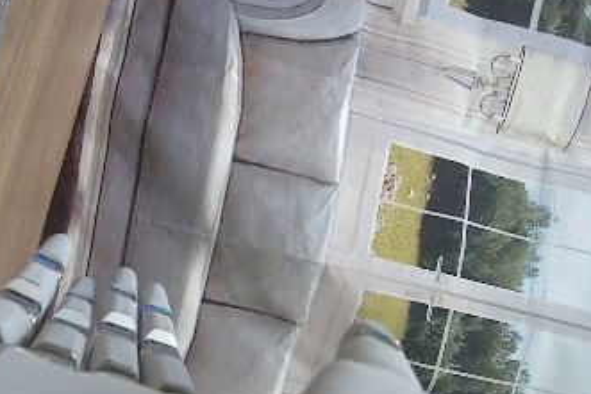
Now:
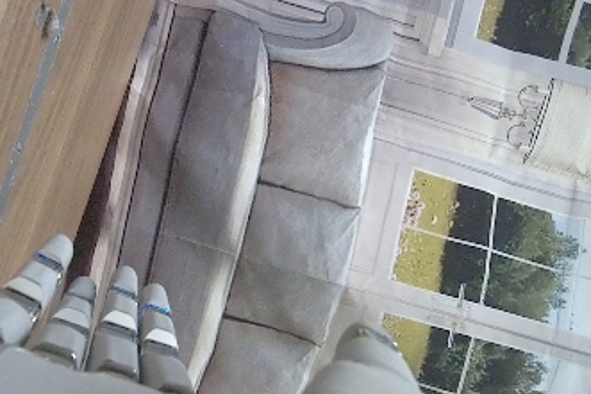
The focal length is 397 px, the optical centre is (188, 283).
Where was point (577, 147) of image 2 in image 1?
[548, 115]
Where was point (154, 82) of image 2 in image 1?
[121, 57]
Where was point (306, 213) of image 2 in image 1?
[283, 190]
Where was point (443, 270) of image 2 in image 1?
[421, 243]
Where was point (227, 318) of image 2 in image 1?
[206, 302]
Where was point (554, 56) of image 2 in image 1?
[525, 23]
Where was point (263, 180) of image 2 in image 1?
[238, 159]
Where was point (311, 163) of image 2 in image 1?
[287, 139]
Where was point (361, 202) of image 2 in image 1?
[338, 178]
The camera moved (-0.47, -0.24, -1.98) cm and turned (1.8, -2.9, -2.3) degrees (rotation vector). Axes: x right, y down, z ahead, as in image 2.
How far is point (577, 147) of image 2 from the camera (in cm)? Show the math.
Match in image 1: (548, 115)
Lens distortion: small, but non-square pixels can throw off triangulation
Depth by eye ≈ 57.4 cm
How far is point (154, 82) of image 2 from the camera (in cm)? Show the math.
Match in image 1: (121, 57)
Lens distortion: small, but non-square pixels can throw off triangulation
Depth by eye ≈ 56.0 cm
